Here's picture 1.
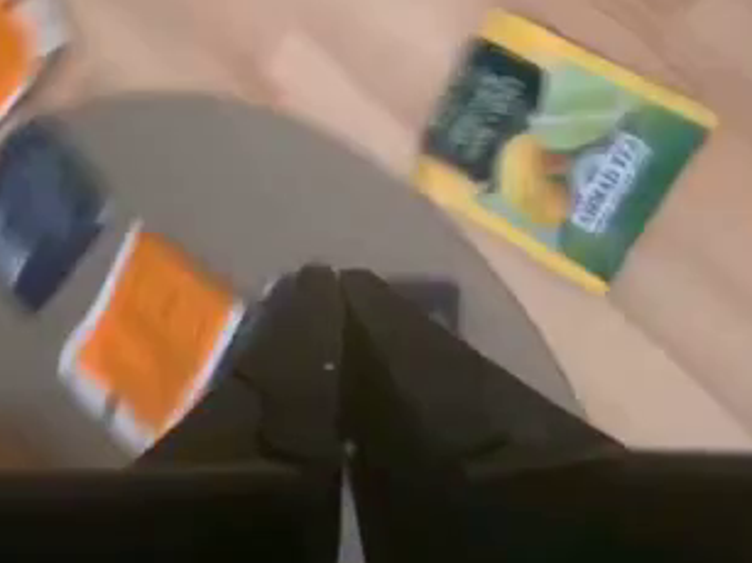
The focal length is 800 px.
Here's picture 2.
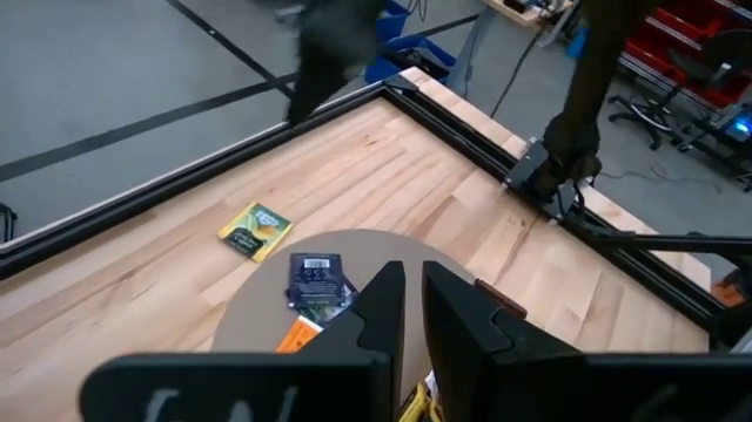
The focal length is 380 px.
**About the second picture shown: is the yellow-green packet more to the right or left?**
Left

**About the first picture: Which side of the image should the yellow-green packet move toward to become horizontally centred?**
Left

